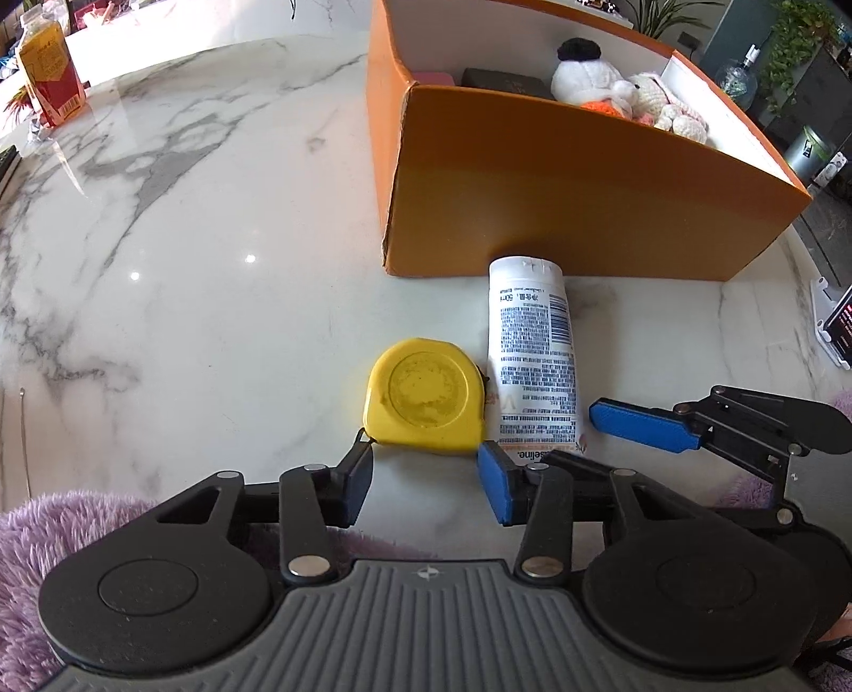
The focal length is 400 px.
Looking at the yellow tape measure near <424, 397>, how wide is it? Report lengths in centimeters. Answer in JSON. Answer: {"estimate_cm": 5}
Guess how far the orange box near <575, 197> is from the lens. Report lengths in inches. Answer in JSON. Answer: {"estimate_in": 7}
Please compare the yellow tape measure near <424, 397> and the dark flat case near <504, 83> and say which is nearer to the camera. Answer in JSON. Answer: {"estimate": "yellow tape measure"}
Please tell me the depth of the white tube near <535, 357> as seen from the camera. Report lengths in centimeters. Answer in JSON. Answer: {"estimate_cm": 18}
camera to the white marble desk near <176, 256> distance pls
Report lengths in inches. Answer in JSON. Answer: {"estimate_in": 8}
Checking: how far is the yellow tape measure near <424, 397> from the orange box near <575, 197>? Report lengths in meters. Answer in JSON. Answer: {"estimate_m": 0.12}
